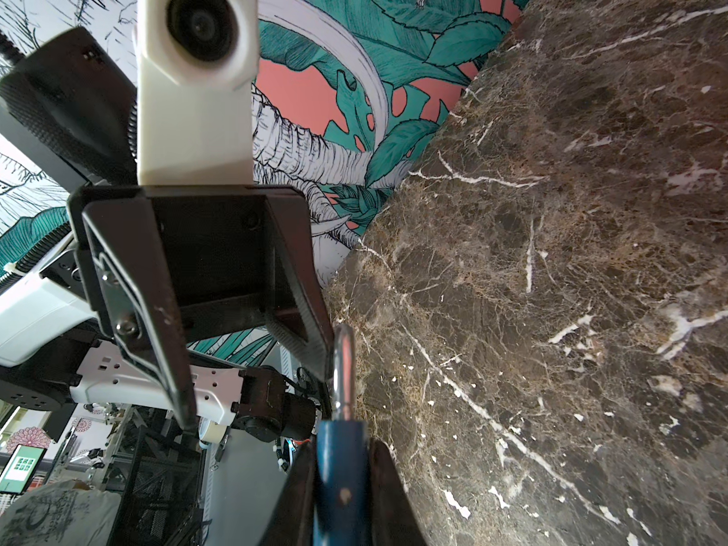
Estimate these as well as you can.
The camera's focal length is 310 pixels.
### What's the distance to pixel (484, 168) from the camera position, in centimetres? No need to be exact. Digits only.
46

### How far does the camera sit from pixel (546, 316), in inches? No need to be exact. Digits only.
12

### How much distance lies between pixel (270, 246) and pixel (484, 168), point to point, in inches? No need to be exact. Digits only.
16

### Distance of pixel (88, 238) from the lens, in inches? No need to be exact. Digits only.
4

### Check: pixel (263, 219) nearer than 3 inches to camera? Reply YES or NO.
NO

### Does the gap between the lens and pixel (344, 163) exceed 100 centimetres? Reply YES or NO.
NO

